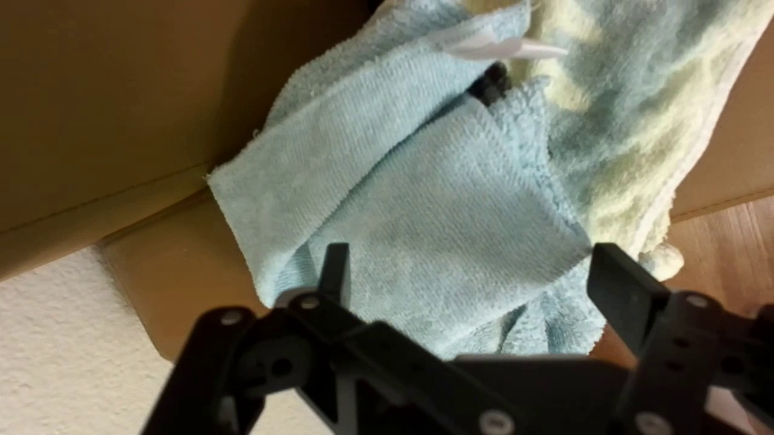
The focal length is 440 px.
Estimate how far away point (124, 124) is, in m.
0.178
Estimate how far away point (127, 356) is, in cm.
32.7
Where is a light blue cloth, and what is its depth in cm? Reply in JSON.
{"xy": [385, 167], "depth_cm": 17.4}
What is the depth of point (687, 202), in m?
0.200
